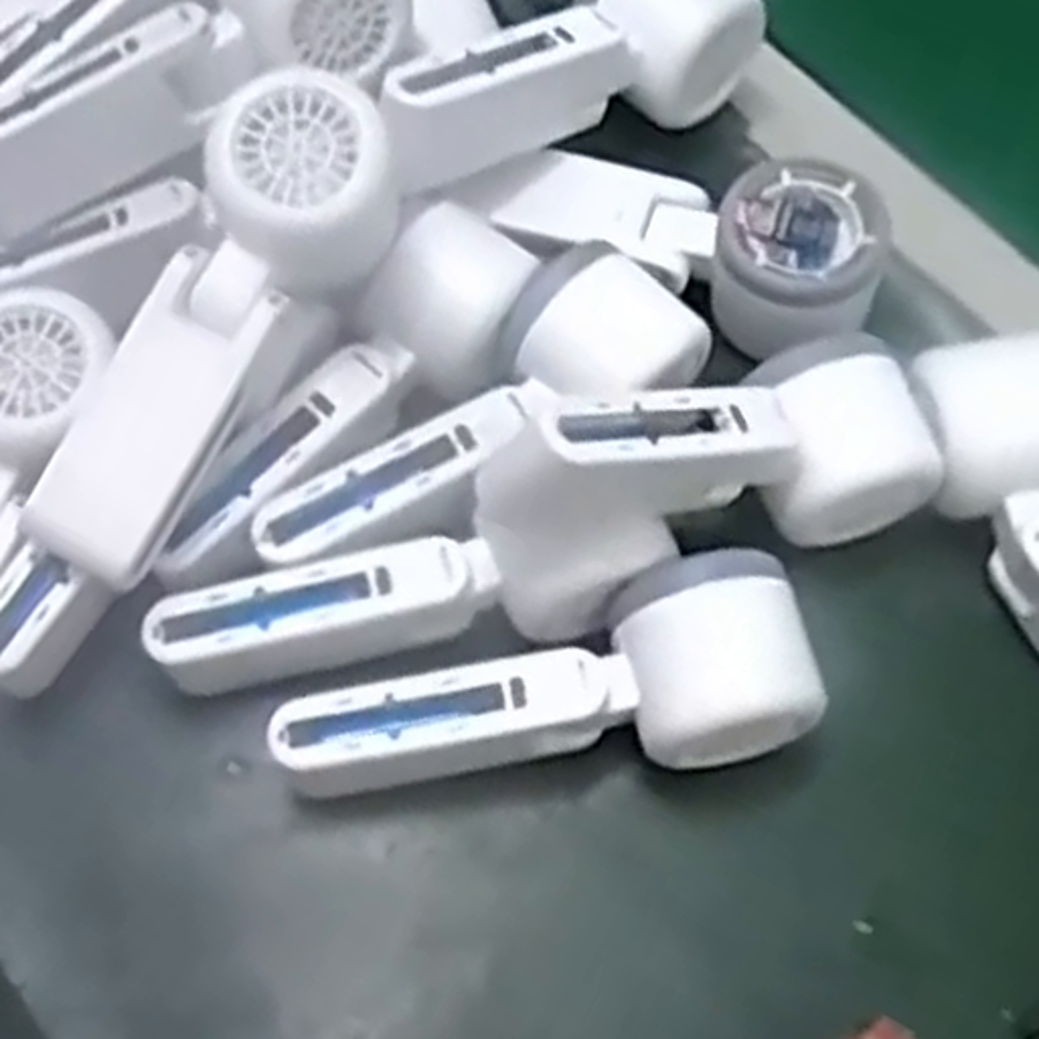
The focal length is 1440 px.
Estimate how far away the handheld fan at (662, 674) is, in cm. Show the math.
Edge pixels: (301, 796), (806, 628)
Real size ≈ 16.4 cm
Apparent size = √((806 − 301)² + (796 − 628)²) = 532 px
Depth = focal length × real size ÷ apparent size = 1440 × 16.4 ÷ 532 = 44.4 cm
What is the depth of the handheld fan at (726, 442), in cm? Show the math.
Edge pixels: (474, 518), (934, 434)
Real size ≈ 14.3 cm
Apparent size = √((934 − 474)² + (518 − 434)²) = 468 px
Depth = focal length × real size ÷ apparent size = 1440 × 14.3 ÷ 468 = 44.0 cm
